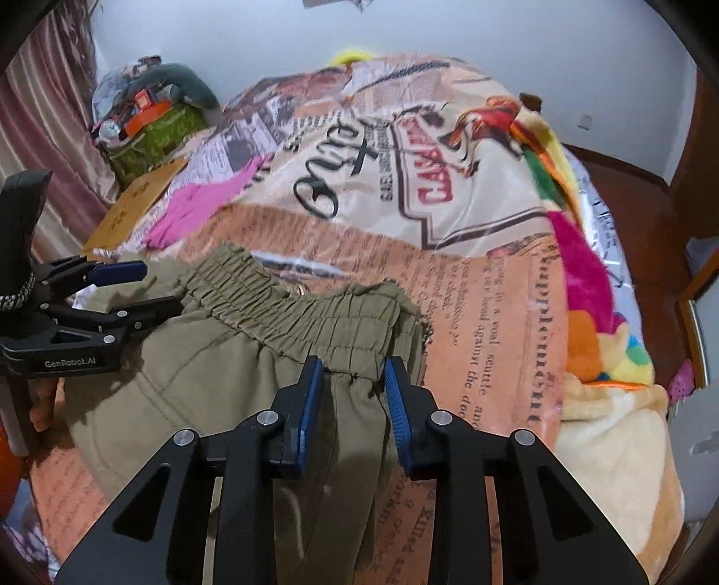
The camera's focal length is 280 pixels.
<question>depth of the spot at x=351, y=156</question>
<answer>29.5 cm</answer>
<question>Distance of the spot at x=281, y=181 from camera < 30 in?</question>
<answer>yes</answer>
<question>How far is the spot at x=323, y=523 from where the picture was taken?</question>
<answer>8.6 cm</answer>
